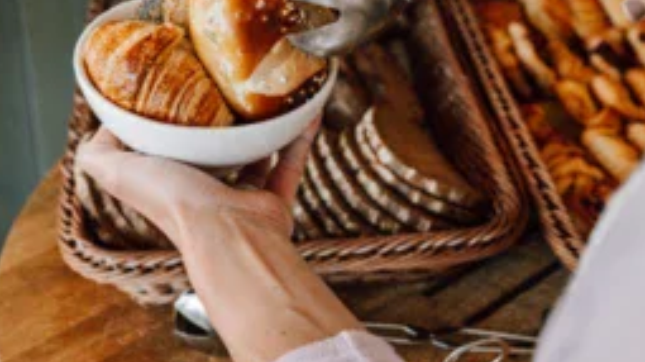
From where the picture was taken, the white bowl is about 902 millimetres away.
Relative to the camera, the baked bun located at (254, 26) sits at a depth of 907 millimetres.
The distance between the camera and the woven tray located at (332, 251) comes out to 1066 millimetres.
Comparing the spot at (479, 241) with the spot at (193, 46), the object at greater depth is the spot at (479, 241).
